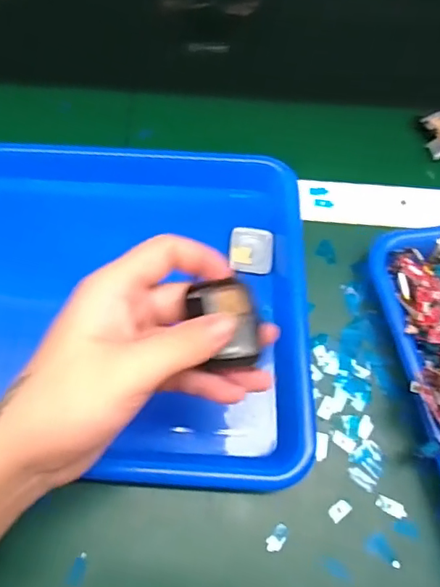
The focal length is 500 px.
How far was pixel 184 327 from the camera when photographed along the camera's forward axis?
236 millimetres

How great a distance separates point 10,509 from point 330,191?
1.099 ft

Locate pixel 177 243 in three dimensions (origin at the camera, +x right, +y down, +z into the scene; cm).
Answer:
(-2.2, -2.6, 25.4)

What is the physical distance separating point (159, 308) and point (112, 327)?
0.114 feet

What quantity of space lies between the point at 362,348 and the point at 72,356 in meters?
0.237

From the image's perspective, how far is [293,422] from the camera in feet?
1.101

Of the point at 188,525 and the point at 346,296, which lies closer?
the point at 188,525

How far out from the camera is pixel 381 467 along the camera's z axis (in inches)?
13.94

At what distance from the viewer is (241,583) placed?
0.321 metres

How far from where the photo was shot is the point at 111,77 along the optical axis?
3.131ft

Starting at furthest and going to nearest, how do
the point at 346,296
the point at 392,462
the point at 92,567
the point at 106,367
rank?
the point at 346,296, the point at 392,462, the point at 92,567, the point at 106,367

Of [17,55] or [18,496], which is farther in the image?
[17,55]

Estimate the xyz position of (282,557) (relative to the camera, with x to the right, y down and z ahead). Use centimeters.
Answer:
(3.6, 16.0, 32.7)

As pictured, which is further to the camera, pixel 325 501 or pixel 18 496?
pixel 325 501

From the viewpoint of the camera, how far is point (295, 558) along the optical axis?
0.327 metres

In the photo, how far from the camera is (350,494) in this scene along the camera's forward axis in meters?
0.343

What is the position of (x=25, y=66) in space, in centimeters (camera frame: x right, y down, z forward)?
(-36.9, -43.1, 88.5)

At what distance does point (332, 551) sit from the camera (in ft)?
1.086

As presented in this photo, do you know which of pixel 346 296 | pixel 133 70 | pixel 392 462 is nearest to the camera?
pixel 392 462

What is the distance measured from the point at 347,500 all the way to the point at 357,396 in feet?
0.222

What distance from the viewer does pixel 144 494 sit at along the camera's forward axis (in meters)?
0.334

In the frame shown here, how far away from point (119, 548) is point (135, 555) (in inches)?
0.42

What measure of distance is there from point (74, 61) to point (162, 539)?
0.885 metres
